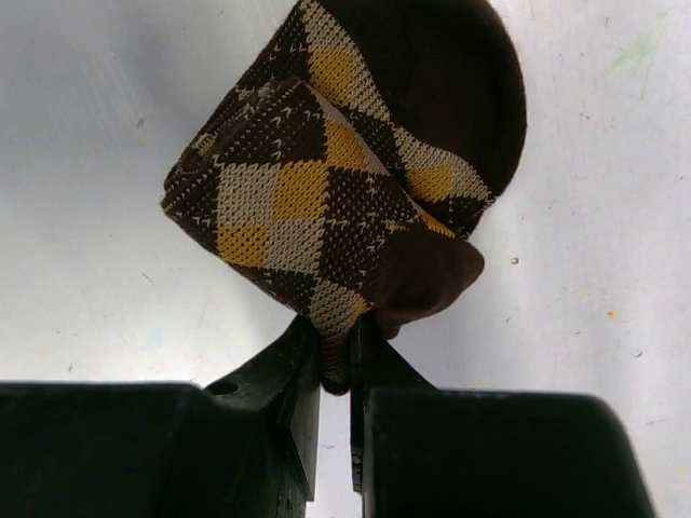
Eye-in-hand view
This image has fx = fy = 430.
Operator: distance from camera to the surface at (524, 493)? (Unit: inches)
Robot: around 1 in
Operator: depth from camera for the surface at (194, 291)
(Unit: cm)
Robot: around 18 cm
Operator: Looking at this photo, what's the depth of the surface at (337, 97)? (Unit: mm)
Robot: around 117 mm
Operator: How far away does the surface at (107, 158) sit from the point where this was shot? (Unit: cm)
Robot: around 16 cm
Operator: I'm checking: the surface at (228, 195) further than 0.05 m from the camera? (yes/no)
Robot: yes
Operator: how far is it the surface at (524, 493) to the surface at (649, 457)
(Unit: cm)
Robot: around 21 cm
